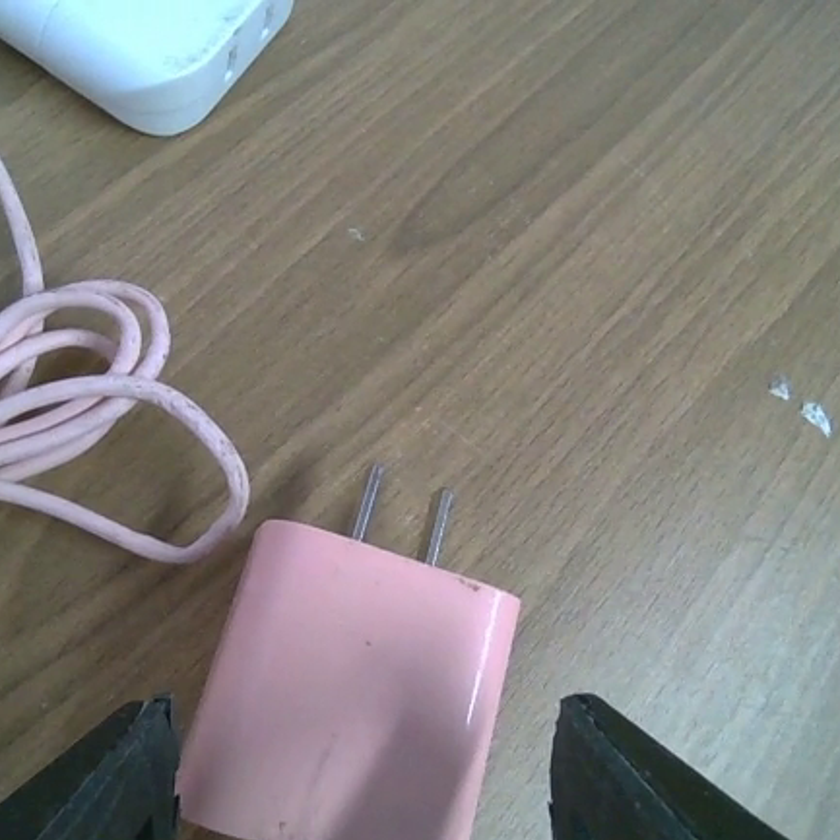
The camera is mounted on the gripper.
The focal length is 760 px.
Q1. Were the photo printed and hung upside down on a wall, which of the white square adapter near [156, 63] or the pink plug would be seen nearer the ceiling?
A1. The pink plug

Q2. To grab the white square adapter from the side while staying clear of the pink plug, approach from its right or left side, camera's view?
A2. Left

Q3. Spin the picture half a turn in its own plane. Which side of the pink plug is the white square adapter on then, left or right?
A3. Right

Q4. If the robot must leave behind whichever item appears nearer the bottom of the photo, which of the pink plug or the white square adapter does it take?
A4. The white square adapter

